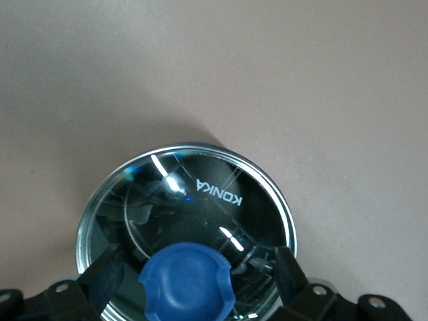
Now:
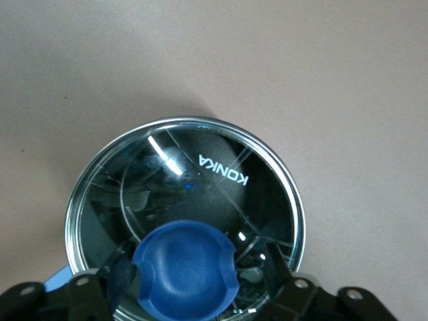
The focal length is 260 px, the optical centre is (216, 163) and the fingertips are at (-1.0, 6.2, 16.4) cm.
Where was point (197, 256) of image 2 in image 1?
[197, 273]
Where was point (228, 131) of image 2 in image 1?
[223, 156]
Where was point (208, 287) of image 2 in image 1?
[208, 301]
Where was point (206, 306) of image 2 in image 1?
[206, 317]
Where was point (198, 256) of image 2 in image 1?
[197, 273]
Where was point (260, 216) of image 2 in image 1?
[256, 227]
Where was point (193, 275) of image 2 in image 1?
[194, 290]
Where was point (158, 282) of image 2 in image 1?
[163, 297]
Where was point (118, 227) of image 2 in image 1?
[122, 239]
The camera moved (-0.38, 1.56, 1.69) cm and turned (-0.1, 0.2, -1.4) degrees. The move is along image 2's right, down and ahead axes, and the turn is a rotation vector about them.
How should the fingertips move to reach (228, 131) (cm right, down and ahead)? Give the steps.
Match in image 1: (223, 156)
Lens distortion: small
Corrected for the turn = (223, 156) rotated by (0.1, -0.2, 1.4) degrees = (222, 156)
Disparity in y = 156 - 131 = 25 px
Pixels from centre = 156 - 163 = -7 px
Depth = (focal length * move down - pixels from centre * move ahead) / disparity = (260 * 1.56 - (-7) * 1.69) / 25 = (405.6 - (-11.83)) / 25 = 417.43 / 25 = 16.7 cm
Right of the camera = (x - centre x) * depth / focal length = (228 - 216) * 16.7 / 260 = 0.8 cm
Down from the camera = (y - centre y) * depth / focal length = (131 - 163) * 16.7 / 260 = -2.1 cm
Offset = (right, down, depth) - fingertips = (0.8, -2.1, 16.7) - (-1.0, 6.2, 16.4) = (1.8, -8.3, 0.3) cm
Between the fingers? no
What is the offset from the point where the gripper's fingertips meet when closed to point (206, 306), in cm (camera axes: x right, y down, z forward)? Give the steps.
Match in image 1: (206, 317)
Lens distortion: small
Corrected for the turn = (206, 317) rotated by (0.1, -0.2, 1.4) degrees = (201, 316)
Disparity in y = 316 - 306 = 10 px
Pixels from centre = 316 - 163 = 153 px
Depth = (focal length * move down - pixels from centre * move ahead) / disparity = (260 * 1.56 - 153 * 1.69) / 10 = (405.6 - 258.57) / 10 = 147.03 / 10 = 14.7 cm
Right of the camera = (x - centre x) * depth / focal length = (206 - 216) * 14.7 / 260 = -0.6 cm
Down from the camera = (y - centre y) * depth / focal length = (306 - 163) * 14.7 / 260 = 8.1 cm
Offset = (right, down, depth) - fingertips = (-0.6, 8.1, 14.7) - (-1.0, 6.2, 16.4) = (0.4, 1.9, -1.7) cm
Between the fingers? no
